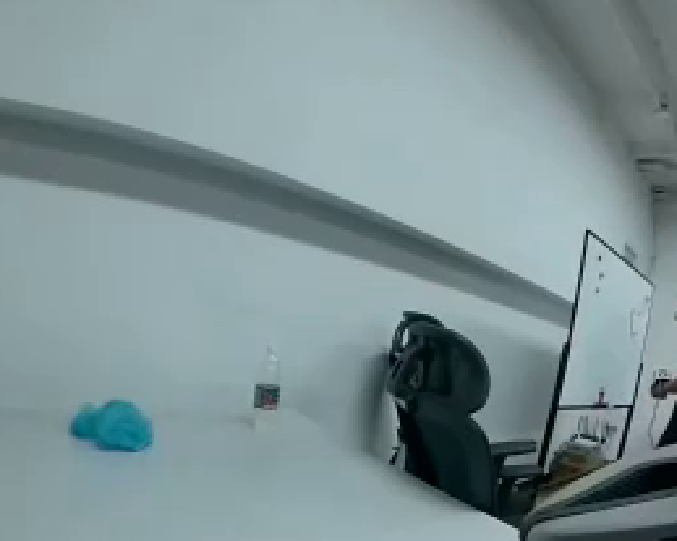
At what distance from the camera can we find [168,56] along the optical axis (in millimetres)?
1073

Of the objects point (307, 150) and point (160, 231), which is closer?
point (160, 231)

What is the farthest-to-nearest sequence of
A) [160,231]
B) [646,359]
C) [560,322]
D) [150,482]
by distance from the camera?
[646,359] → [560,322] → [160,231] → [150,482]

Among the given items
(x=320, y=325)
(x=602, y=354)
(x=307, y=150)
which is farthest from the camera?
(x=602, y=354)

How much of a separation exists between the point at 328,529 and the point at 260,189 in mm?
1082

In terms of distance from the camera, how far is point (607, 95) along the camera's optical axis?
2.510 m

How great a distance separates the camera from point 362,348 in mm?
1556

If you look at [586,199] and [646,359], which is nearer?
[586,199]

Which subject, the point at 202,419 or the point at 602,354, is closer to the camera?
the point at 202,419

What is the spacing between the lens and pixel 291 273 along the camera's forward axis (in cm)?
139.7

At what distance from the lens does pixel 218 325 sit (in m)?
1.246

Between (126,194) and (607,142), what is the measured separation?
3129 mm

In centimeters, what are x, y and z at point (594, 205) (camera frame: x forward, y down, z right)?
(250.0, -55.2, 175.9)

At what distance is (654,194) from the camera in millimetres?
3434

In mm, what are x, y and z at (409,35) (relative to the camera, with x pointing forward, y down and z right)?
(1559, -960, 249)

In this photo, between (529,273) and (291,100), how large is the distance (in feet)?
4.832

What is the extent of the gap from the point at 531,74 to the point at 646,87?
935mm

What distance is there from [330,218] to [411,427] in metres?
0.818

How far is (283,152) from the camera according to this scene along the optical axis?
1257 millimetres

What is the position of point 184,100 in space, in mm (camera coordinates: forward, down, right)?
(1096, -474, -422)

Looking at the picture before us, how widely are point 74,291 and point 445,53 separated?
1.642 meters

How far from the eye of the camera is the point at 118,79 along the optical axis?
100.0cm

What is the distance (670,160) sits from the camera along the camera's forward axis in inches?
111.60
